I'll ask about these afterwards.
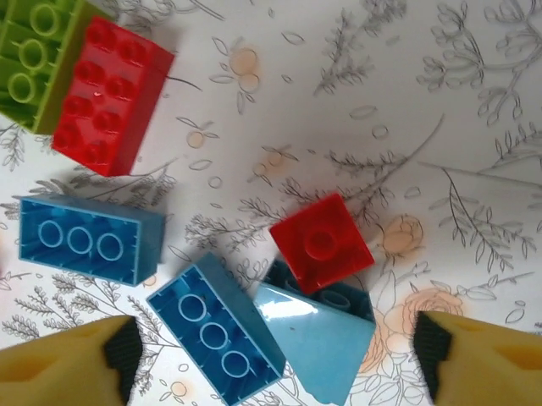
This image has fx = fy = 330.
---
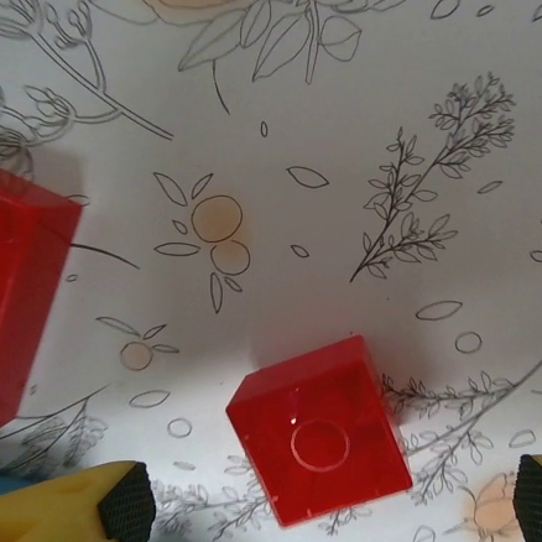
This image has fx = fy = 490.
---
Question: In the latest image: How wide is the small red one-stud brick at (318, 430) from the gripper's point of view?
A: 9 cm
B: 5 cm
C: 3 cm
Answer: C

